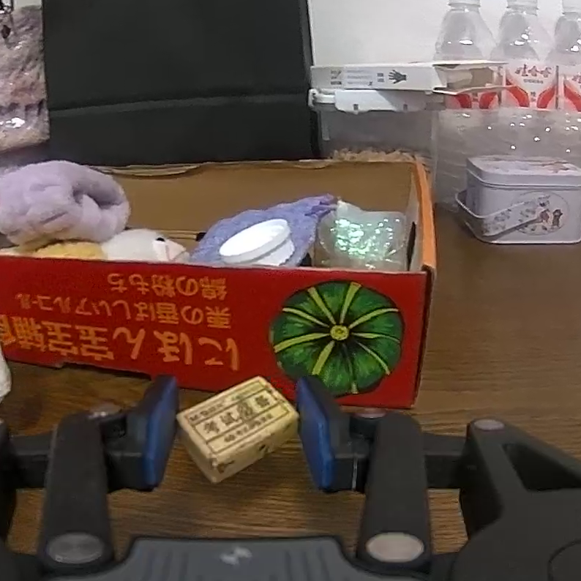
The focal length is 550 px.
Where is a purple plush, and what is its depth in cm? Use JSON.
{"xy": [50, 199], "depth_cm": 29.3}
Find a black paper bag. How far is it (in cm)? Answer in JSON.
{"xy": [176, 7], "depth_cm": 43.7}
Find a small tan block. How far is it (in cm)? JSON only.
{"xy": [245, 421], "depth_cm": 13.7}
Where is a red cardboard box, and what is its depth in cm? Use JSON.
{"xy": [217, 328], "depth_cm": 24.7}
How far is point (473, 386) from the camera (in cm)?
24.7
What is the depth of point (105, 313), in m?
0.263
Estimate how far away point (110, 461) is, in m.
0.091
